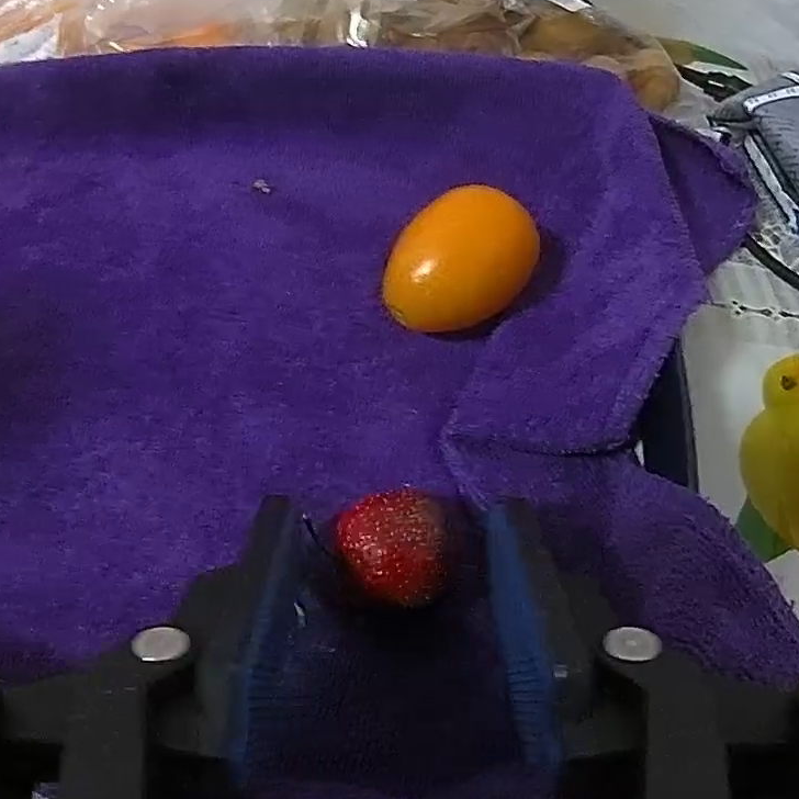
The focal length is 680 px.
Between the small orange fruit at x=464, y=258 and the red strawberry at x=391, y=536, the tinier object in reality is the red strawberry.
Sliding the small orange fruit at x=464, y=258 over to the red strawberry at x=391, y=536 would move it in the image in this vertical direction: down.
